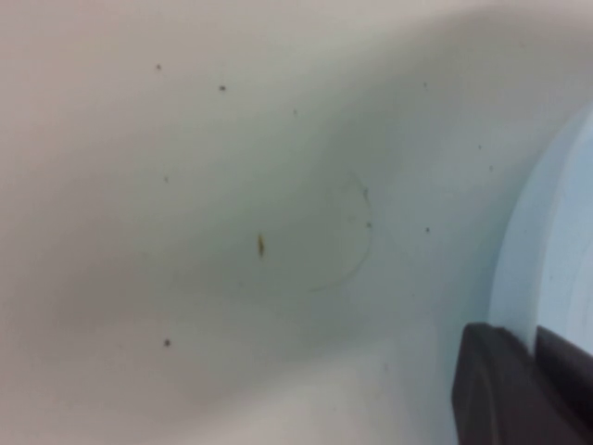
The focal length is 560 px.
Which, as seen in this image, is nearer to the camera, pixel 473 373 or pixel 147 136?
pixel 473 373

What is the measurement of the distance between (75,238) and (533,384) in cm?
9.6

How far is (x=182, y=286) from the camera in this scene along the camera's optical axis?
0.13 m

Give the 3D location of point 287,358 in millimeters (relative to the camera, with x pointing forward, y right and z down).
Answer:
(137, -3, 32)

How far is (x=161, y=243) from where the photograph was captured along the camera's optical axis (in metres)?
0.13

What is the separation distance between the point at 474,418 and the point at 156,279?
7.4cm

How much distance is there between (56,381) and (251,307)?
45mm

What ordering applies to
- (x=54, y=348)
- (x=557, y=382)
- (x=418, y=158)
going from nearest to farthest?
(x=557, y=382) → (x=54, y=348) → (x=418, y=158)

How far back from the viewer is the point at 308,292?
0.463ft

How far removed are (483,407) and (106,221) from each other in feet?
0.29

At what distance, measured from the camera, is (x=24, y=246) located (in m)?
0.12

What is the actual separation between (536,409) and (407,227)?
6.6 centimetres

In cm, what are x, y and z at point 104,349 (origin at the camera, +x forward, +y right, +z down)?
(12.3, -4.2, 2.6)

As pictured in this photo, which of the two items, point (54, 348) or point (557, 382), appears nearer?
point (557, 382)

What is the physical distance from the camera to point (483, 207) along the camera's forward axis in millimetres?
147

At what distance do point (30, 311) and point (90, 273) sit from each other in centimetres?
1.4

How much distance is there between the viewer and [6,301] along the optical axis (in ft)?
0.39

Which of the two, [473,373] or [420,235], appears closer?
[473,373]

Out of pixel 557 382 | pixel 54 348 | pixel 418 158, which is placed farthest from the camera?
pixel 418 158

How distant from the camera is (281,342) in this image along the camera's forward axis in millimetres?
137

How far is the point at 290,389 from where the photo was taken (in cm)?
13.5

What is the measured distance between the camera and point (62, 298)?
12.2 cm

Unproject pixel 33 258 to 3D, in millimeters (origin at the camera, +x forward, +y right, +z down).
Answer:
(122, -57, 6)
